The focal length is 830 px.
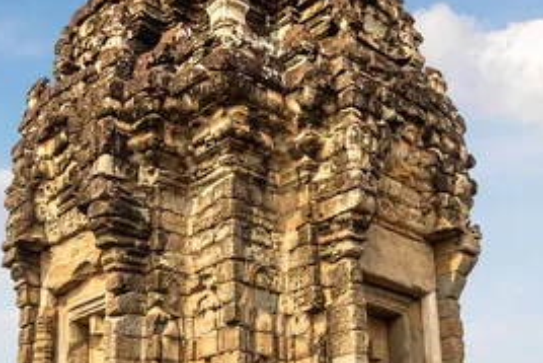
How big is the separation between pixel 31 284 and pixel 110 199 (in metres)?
2.60

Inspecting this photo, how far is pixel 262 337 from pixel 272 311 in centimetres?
30

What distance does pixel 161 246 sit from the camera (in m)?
8.33

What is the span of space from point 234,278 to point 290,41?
2.78m

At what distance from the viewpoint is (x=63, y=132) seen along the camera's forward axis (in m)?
9.78

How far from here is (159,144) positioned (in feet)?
28.1

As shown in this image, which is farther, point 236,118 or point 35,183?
point 35,183

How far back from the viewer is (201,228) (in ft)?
27.6

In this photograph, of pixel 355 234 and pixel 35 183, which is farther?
pixel 35 183

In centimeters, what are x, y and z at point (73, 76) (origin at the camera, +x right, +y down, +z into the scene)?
(-246, -131, 1033)

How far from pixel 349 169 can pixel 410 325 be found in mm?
2272

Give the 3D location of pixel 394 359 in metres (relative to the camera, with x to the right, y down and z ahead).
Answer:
(1.37, 1.99, 9.27)

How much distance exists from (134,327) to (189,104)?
7.65ft

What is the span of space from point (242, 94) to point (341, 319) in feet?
7.92

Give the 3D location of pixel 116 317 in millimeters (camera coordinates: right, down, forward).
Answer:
(-1497, 1310, 7967)

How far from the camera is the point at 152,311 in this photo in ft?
26.3

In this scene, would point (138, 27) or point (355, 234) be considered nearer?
point (355, 234)

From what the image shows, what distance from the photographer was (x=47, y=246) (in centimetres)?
1012

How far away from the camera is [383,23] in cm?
1033

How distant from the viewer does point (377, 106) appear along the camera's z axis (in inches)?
348

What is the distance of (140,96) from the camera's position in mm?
8670
